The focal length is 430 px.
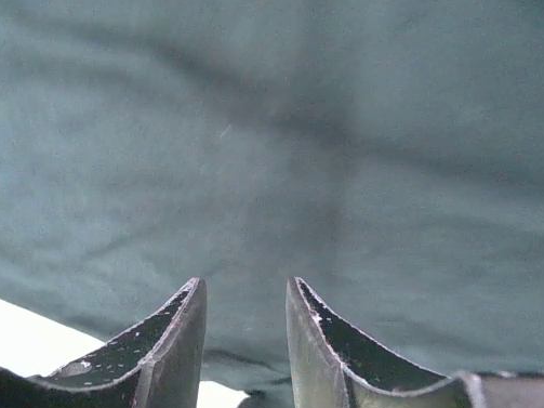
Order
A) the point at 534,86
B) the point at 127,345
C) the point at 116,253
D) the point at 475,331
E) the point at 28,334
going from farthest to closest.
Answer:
the point at 28,334
the point at 116,253
the point at 475,331
the point at 534,86
the point at 127,345

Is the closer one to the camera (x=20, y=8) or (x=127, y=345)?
(x=127, y=345)

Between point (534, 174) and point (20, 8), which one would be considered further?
point (20, 8)

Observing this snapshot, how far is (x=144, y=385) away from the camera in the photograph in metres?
0.063

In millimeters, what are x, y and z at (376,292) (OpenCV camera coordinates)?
(42, 36, 170)

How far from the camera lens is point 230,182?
16.8cm

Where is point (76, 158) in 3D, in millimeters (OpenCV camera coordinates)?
(-88, -20, 187)

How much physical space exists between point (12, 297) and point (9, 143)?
88mm

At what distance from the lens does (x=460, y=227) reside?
0.156m

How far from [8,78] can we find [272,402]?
19.1 centimetres

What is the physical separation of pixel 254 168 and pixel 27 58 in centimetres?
11.0

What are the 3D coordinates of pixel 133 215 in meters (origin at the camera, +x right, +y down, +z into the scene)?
(-0.060, 0.005, 0.182)

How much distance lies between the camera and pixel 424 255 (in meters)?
0.162

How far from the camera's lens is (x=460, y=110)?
0.145 metres

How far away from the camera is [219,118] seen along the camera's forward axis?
162 millimetres

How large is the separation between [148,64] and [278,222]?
0.261 ft

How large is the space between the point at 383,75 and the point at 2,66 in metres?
0.160

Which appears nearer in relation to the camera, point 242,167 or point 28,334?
point 242,167

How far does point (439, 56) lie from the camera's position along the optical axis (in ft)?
0.485

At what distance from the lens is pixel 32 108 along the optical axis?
0.609ft

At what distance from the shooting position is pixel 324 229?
0.166 m

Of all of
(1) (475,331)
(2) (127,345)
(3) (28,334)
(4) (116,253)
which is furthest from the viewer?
(3) (28,334)

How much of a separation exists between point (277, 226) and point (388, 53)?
7.5cm
